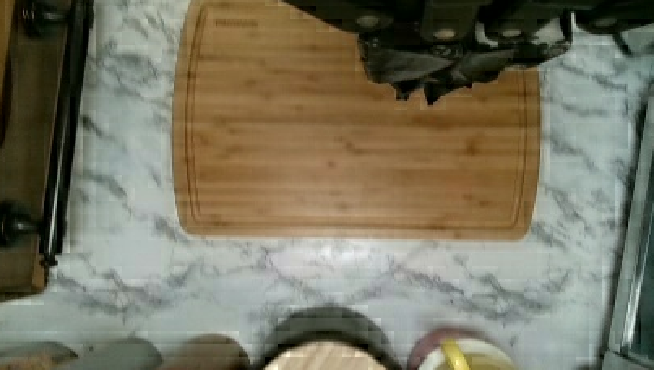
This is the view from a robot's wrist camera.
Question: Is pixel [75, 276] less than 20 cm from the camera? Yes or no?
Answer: No

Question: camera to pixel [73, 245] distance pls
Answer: Around 58.9 cm

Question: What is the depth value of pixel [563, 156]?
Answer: Around 58.9 cm

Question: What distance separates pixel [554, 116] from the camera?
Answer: Around 59.3 cm

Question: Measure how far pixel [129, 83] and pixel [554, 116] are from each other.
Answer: Around 50.8 cm

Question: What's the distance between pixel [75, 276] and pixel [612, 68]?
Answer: Around 68.0 cm

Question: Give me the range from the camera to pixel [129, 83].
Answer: Around 60.3 cm

